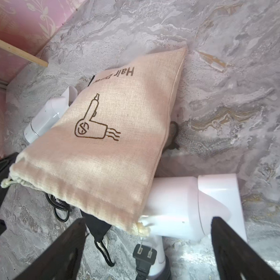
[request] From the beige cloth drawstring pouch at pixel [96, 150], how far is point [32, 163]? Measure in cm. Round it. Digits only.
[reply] 9
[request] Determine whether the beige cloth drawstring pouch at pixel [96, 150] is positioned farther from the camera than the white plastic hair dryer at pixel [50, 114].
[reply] no
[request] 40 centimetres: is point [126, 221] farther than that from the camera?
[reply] no
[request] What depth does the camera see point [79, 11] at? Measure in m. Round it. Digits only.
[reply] 0.44
